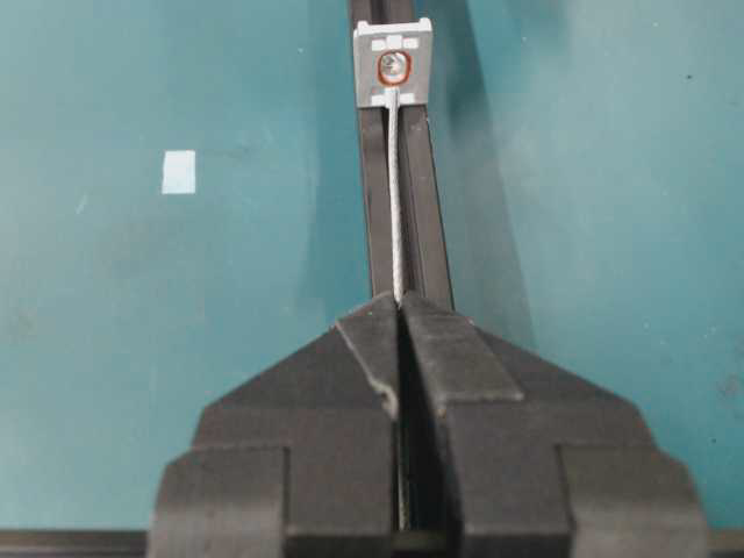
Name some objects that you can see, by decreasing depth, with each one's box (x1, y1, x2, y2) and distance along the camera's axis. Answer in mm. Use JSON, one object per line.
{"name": "white tape piece", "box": [162, 150, 196, 195], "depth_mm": 246}
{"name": "silver metal bracket", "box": [353, 17, 432, 108], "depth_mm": 197}
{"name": "black metal rail", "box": [350, 0, 453, 309], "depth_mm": 190}

